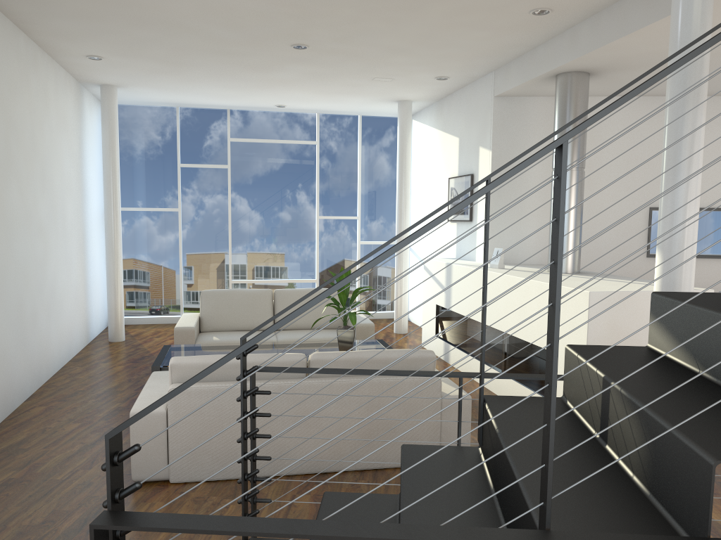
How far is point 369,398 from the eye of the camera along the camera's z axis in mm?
2958

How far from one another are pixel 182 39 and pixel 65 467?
284 centimetres

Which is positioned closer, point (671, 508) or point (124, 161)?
point (671, 508)

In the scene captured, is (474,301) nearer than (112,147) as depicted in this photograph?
Yes

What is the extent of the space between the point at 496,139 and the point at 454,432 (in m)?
2.86

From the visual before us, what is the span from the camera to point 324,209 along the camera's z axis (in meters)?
7.34

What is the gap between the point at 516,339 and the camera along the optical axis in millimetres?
4034

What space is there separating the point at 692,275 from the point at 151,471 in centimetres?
246

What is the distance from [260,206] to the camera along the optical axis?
7178 millimetres

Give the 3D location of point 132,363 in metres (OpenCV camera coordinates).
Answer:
(-1.87, 0.64, 5.11)

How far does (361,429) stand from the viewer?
2967mm

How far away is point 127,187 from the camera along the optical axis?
22.5 ft

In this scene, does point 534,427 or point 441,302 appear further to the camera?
point 441,302

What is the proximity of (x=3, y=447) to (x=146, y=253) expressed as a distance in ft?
13.0

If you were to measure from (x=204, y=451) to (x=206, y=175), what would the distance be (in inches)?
187

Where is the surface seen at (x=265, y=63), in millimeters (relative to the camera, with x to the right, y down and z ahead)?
(-746, -1744, 4882)

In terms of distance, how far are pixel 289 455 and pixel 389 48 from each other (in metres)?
2.95

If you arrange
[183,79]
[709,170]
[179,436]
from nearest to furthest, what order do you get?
1. [179,436]
2. [709,170]
3. [183,79]

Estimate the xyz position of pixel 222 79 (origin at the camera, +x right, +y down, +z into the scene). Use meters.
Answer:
(-1.21, -1.81, 5.44)

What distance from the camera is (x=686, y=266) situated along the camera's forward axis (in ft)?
8.18

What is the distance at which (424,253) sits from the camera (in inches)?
269

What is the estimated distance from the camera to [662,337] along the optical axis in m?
1.78

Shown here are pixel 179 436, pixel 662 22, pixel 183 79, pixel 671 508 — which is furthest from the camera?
pixel 183 79
